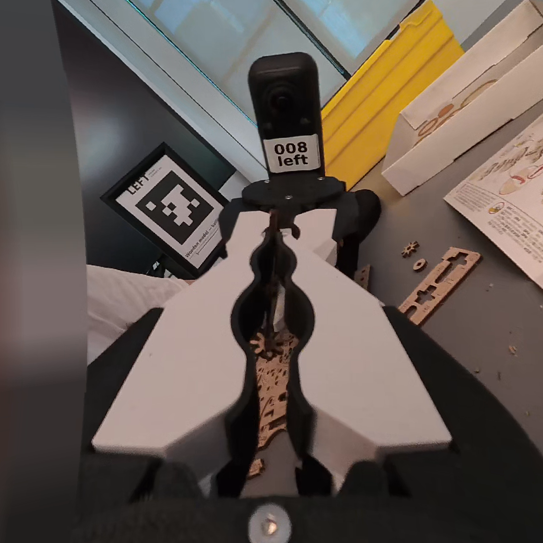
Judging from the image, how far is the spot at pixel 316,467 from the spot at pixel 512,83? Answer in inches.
Close to 12.2 inches.
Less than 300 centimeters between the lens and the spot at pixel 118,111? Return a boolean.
True
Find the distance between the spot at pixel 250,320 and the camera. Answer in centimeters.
Roughly 10.6 centimeters from the viewpoint.
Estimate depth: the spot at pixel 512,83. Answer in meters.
0.287 meters from the camera.
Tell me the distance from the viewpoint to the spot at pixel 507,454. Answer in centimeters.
Maybe 6.3 centimeters.
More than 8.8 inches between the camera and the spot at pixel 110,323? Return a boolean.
True
